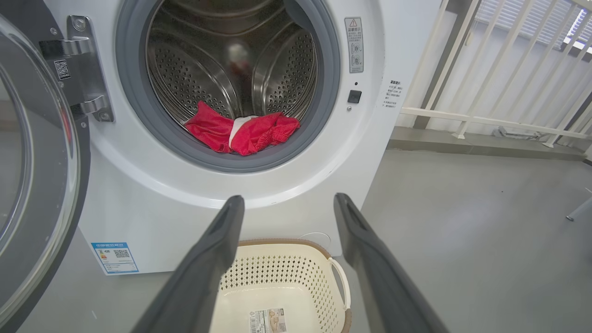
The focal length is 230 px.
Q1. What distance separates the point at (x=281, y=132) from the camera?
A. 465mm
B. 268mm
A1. A.

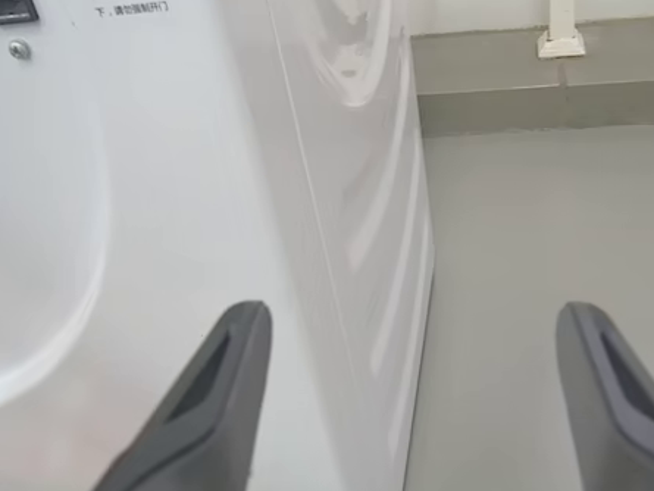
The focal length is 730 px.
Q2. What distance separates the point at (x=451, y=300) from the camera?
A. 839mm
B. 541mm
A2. A.

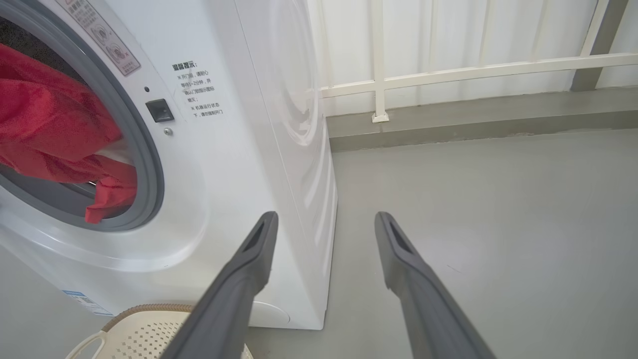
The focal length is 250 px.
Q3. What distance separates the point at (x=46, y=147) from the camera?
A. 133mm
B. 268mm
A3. B.

